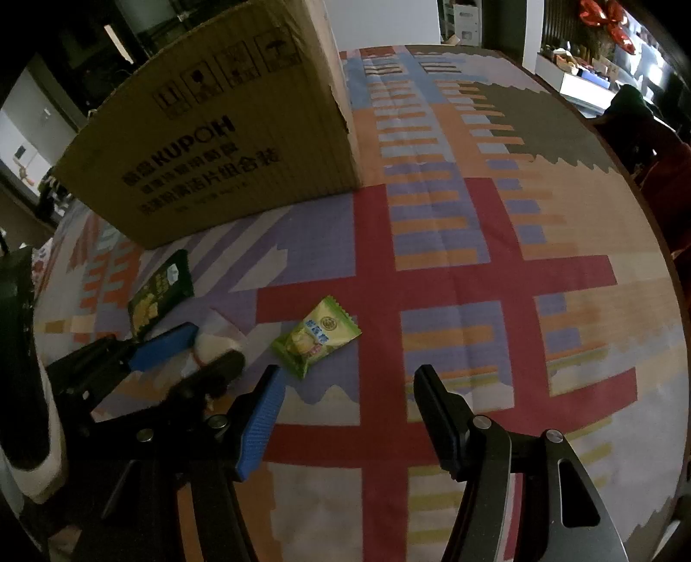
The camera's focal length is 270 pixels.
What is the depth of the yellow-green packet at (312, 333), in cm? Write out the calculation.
Physical size ≈ 2.4 cm
Edges: (302, 321), (328, 354)
Size in pixels = √((328 − 302)² + (354 − 321)²) = 42 px
Distance from the camera = focal length × physical size ÷ size in pixels = 270 × 2.4 ÷ 42 = 15.4 cm
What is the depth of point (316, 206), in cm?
19.0
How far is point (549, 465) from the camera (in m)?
0.047
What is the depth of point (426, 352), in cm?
13.8
